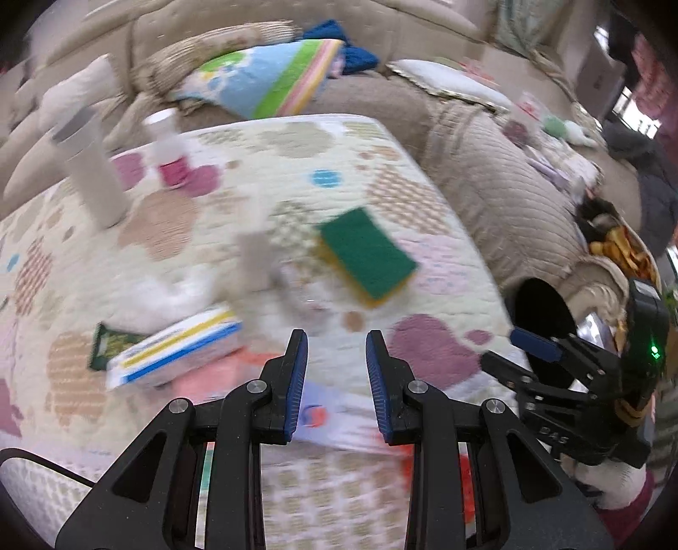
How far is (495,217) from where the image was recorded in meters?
0.789

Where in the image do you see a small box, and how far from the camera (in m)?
(178, 347), 0.168 m

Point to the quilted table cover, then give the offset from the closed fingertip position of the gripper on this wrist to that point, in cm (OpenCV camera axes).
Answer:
(271,186), offset (-8.3, -15.2, 19.0)

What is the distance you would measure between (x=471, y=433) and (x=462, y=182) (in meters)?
1.080

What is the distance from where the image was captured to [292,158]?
0.358 meters

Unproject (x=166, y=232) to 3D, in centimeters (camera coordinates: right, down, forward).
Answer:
(-20.2, -5.3, 26.1)

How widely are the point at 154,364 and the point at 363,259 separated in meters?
0.206

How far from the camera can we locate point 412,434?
2.44 inches

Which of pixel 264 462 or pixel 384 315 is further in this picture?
pixel 384 315

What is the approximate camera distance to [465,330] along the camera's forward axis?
0.257 meters

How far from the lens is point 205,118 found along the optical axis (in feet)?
2.255

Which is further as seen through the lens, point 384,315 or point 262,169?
point 262,169

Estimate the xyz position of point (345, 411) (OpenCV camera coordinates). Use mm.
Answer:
(8, 102, 179)

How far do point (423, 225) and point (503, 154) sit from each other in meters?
0.785

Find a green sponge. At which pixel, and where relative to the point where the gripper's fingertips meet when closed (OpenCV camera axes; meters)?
[367,254], offset (0.031, -0.057, 0.124)

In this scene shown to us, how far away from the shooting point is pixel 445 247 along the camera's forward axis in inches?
12.36

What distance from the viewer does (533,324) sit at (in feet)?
1.281

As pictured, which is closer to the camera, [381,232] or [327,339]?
[327,339]

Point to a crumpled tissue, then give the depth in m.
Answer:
(165,296), 0.193 m

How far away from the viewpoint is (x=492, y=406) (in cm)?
6.2

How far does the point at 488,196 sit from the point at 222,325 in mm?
957
